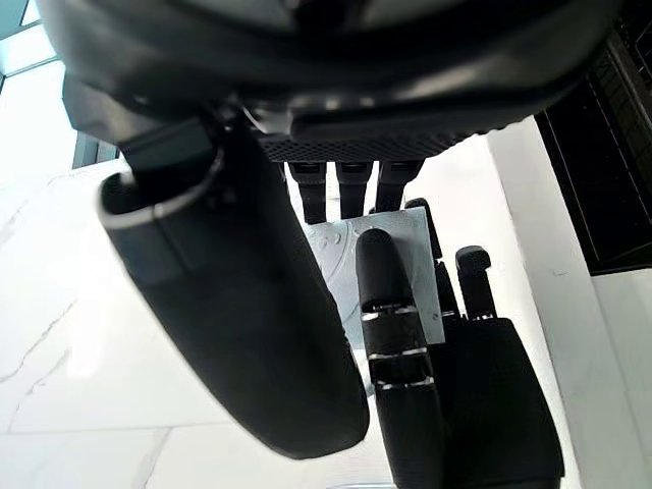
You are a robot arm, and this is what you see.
Q: Estimate how far from the lens point (511,416) is. (in centimeters) Answer in JSON.
A: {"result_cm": 14.1}
Q: For this image, determine the depth of point (211,366). (in centimeters) Answer in JSON.
A: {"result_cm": 6.2}
Q: Where along the depth axis is point (316,303), counting from the camera (centimeters)? Answer in JSON.
A: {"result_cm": 6.6}
Q: How far are point (316,303) and point (322,396) from each other (centimeters)? Answer in JSON.
A: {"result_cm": 2.3}
Q: how far is point (511,416) from point (211,366) in real life
(in centimeters) Answer in JSON.
A: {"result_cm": 14.3}
Q: How much greater is the camera distance to point (78,386) than to point (322,396) (centimeters)? Answer in JSON.
A: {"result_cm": 42.8}
Q: If you measured straight from point (266,331) to point (145,452) with a ruler, what would you get (centimeters)? Answer in JSON.
A: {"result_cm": 55.3}
Q: What's the distance to point (266,331) from the camera position (centimeters)? Answer in JSON.
A: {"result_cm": 6.0}
